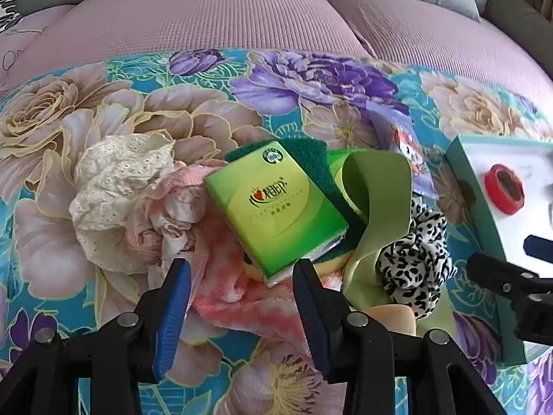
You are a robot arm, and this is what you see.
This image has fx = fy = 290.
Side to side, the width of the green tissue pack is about 4.7 cm.
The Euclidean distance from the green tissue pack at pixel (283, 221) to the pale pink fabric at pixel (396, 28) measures 52.1 cm.
